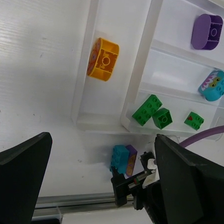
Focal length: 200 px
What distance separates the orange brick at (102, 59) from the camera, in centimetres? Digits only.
30.3
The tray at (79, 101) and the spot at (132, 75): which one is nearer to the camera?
tray at (79, 101)
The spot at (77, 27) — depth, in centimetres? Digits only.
31.2
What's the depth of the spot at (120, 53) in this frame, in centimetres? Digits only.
35.1
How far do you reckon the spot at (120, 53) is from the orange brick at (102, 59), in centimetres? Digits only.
6.2
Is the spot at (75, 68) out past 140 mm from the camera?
yes
